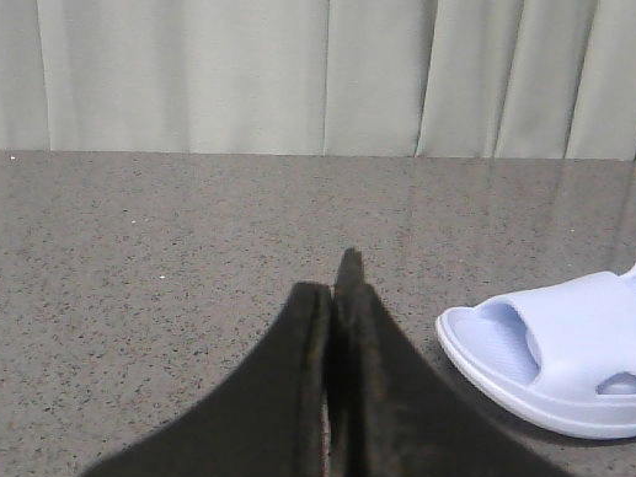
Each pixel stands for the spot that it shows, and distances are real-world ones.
- the spot at (433,218)–the spot at (149,112) distance: 0.350 m
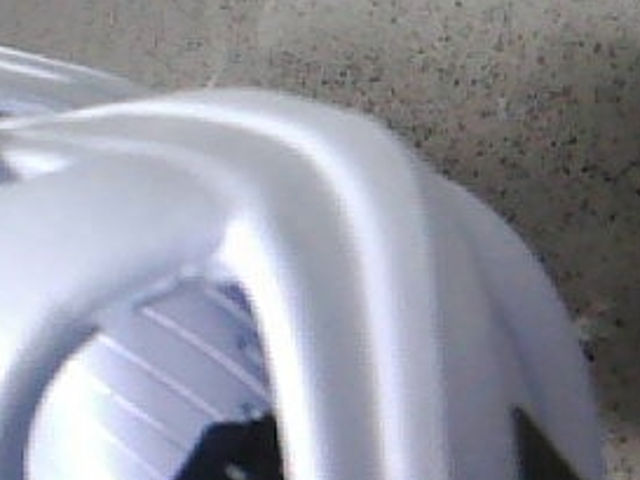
- the spot at (521,136)–the spot at (369,24) distance: 0.123 m
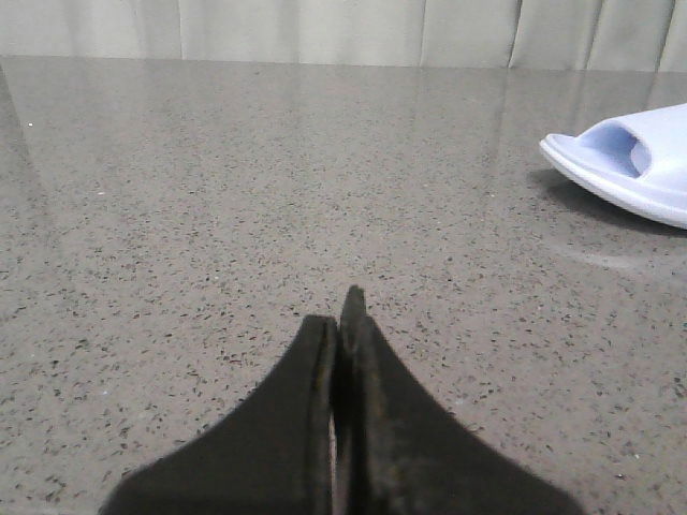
- the spot at (631,42)–the spot at (244,300) distance: 0.674 m
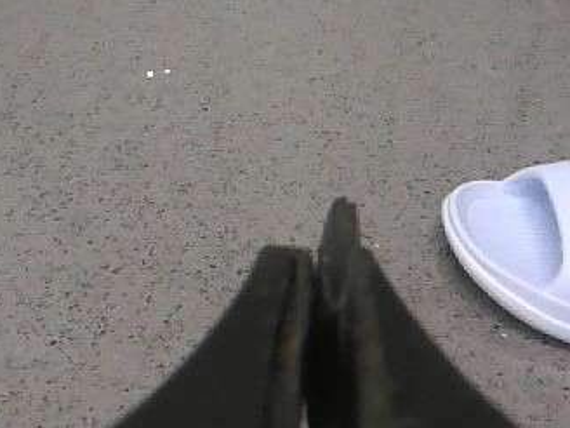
- the spot at (148,157)–the spot at (221,129) distance: 0.049 m
